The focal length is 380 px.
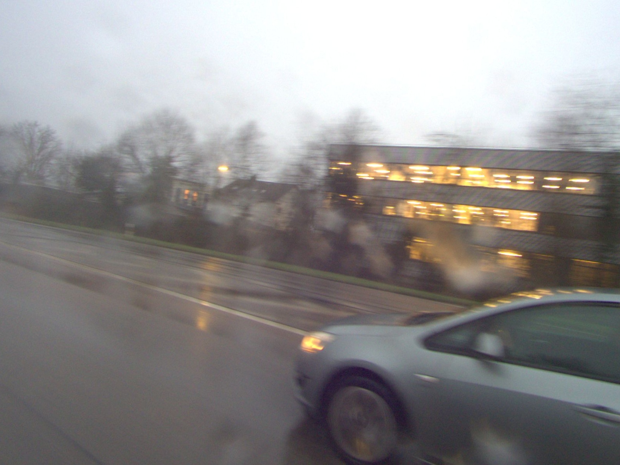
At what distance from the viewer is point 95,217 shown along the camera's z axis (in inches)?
1526

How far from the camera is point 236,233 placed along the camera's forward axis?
27.7m

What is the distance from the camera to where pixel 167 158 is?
37.6 meters

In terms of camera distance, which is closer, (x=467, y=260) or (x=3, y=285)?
(x=3, y=285)

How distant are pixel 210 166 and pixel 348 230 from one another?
11745 mm

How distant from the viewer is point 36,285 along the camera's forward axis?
24.1ft

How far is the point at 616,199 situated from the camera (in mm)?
16442

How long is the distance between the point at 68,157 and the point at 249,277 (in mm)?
40390

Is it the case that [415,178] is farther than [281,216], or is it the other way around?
[281,216]

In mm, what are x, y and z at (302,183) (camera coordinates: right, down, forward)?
(-498, -3208, 26230)

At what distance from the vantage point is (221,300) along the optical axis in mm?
8369

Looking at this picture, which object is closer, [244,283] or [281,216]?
[244,283]

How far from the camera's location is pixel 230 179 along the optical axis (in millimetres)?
26388

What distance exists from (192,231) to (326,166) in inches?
518

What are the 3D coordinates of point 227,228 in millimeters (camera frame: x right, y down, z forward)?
(-6012, -266, 28402)

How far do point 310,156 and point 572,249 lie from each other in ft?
47.4

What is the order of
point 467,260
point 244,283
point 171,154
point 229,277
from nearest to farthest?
point 244,283 < point 229,277 < point 467,260 < point 171,154

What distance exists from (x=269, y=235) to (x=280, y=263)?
13.0 ft

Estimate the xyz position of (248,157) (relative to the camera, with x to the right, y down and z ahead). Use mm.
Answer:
(-4521, -5350, 28839)

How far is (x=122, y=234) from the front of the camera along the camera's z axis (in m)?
28.1

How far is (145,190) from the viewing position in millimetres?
36194

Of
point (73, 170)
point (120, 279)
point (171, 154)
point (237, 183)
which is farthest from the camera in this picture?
point (73, 170)

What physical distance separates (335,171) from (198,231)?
12.3 m
